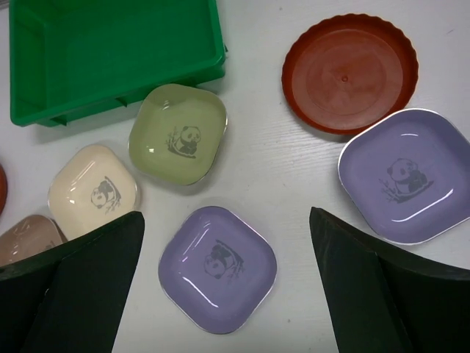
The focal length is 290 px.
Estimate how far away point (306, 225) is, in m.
0.39
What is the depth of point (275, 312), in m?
0.38
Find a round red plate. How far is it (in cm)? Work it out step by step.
Pixel: (349, 70)
Edge pixels: (290, 105), (407, 39)
Size in pixels = sqrt((407 - 290)^2 + (105 - 39)^2) = 134 px
Real size ≈ 17.4 cm
Depth = focal length * real size / size in pixels = 290 * 17.4 / 134 = 37.7 cm
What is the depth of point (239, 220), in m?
0.40
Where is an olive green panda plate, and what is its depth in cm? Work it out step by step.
Pixel: (180, 125)
Edge pixels: (161, 178), (193, 88)
Size in pixels = sqrt((193 - 161)^2 + (178 - 88)^2) = 96 px
Real size ≈ 14.2 cm
Depth = focal length * real size / size in pixels = 290 * 14.2 / 96 = 42.9 cm
